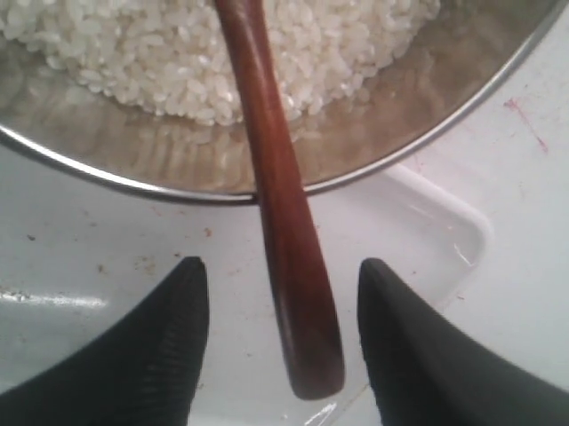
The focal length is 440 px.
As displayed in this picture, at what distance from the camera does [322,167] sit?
0.104 metres

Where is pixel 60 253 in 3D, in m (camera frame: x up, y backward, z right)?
(-0.023, -0.172, -0.087)

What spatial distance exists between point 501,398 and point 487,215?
0.165 metres

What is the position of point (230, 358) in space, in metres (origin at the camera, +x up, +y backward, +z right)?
(-0.084, -0.224, -0.027)

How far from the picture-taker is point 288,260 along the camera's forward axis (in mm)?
95

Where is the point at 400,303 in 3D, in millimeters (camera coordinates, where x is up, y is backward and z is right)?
(-23, -92, 24)

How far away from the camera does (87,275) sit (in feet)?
0.589

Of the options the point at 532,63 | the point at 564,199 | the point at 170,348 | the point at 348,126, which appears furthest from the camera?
the point at 564,199

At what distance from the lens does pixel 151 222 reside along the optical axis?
0.174 metres

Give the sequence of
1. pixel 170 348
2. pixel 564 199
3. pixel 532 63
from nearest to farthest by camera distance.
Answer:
pixel 170 348 < pixel 532 63 < pixel 564 199

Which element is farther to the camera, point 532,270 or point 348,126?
point 532,270

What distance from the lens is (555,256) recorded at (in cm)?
24.2

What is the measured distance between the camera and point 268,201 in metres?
0.092

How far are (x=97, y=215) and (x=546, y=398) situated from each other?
152 mm

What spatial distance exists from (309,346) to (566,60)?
0.527 feet

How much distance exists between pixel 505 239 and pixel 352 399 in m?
0.130

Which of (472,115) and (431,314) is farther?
(472,115)

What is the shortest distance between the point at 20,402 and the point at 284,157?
6.0cm

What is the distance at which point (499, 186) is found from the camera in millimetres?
204

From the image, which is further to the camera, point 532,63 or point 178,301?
point 532,63

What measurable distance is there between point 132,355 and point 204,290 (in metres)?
0.040

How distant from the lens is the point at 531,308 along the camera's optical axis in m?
0.262

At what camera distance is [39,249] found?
0.169 meters
